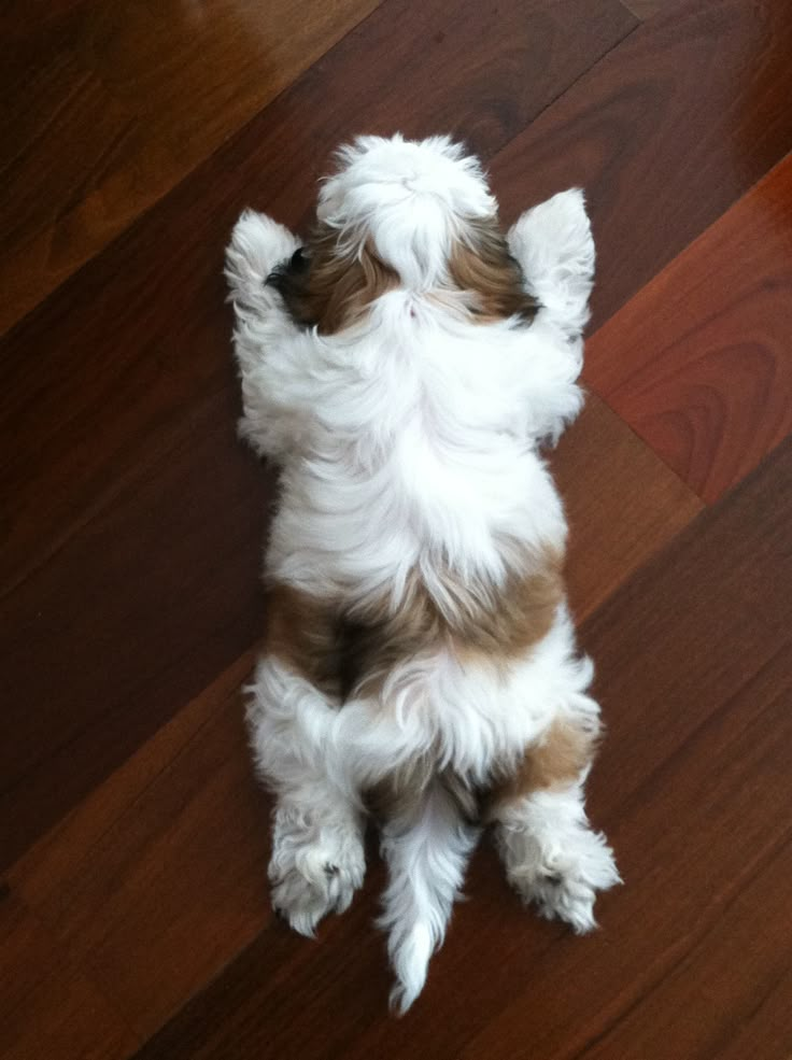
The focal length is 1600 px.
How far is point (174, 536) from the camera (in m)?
0.821
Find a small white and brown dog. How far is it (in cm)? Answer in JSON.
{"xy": [421, 542], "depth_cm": 69.5}
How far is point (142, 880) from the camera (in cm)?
80.3
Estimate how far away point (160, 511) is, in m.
0.824
